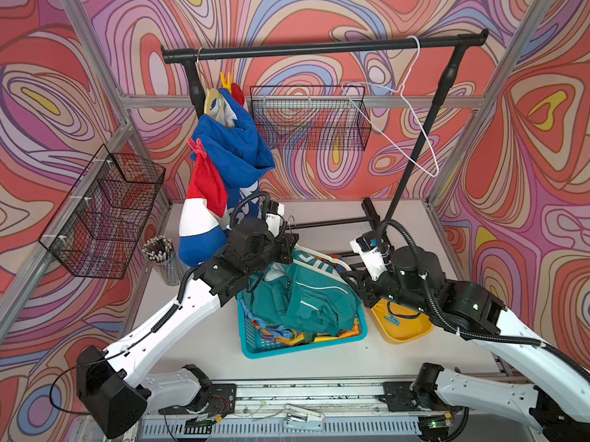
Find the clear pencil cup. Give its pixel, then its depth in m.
(158, 252), 0.839 m
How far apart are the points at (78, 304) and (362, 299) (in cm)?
74.7
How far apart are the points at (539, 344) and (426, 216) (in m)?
0.841
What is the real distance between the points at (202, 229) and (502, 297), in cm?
91.4
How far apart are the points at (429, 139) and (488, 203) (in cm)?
31.3
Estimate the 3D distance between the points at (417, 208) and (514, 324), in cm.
87.0
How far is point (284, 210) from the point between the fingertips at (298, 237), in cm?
10.4
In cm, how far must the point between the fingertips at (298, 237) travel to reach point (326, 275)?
11.9
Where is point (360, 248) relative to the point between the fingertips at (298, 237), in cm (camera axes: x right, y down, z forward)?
11.6, 1.6, -17.1
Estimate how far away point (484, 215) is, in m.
0.936
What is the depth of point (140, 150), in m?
1.026
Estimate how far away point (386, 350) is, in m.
0.840
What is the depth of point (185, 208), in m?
0.575
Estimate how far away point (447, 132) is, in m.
1.006
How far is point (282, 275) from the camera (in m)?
0.813
